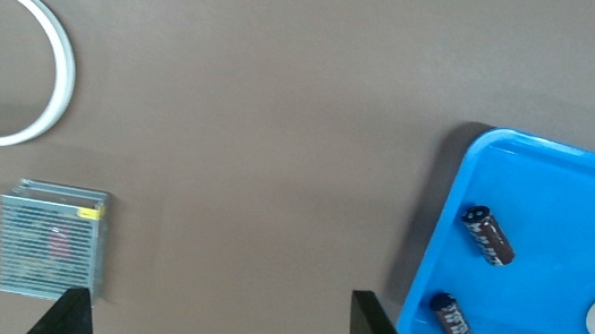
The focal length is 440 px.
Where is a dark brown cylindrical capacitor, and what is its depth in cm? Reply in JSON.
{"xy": [485, 230], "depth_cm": 44.9}
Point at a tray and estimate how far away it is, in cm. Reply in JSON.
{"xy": [525, 307], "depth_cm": 50.3}
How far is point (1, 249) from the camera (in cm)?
45.4
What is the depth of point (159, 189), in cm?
47.7
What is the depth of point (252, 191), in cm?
47.6
